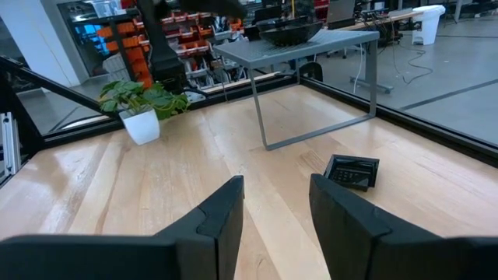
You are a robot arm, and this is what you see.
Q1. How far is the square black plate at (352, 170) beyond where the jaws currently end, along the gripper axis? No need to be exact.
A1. 21 cm

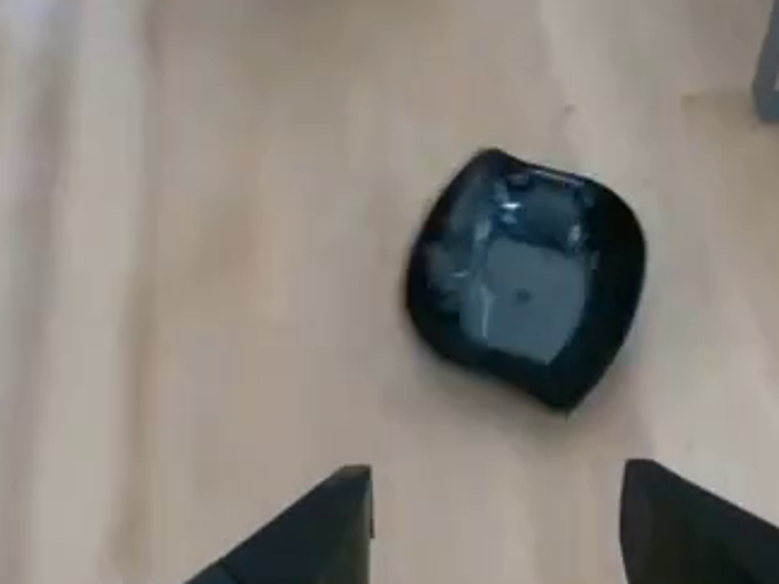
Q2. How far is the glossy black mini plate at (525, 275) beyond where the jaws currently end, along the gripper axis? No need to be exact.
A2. 18 cm

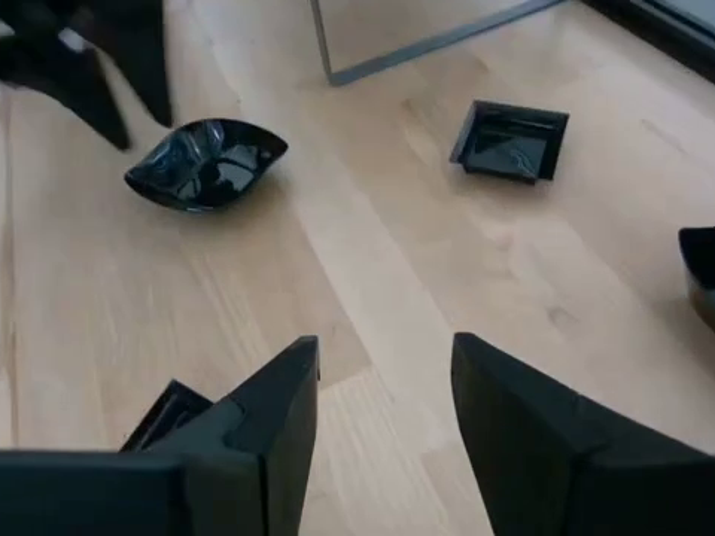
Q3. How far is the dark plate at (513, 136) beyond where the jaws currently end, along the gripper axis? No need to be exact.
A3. 23 cm

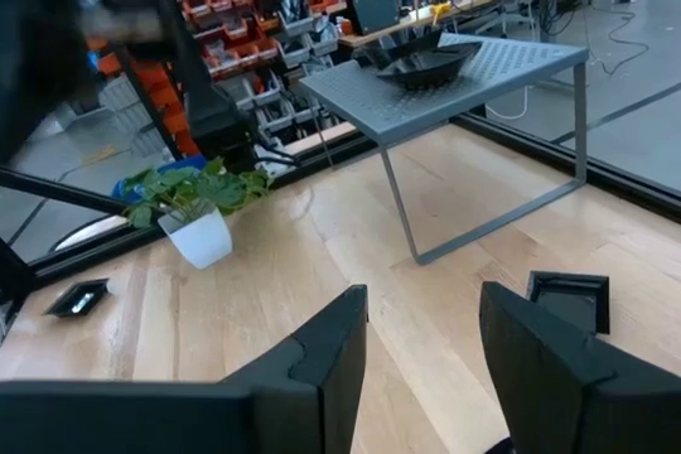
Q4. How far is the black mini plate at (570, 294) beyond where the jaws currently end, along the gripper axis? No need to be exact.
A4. 21 cm

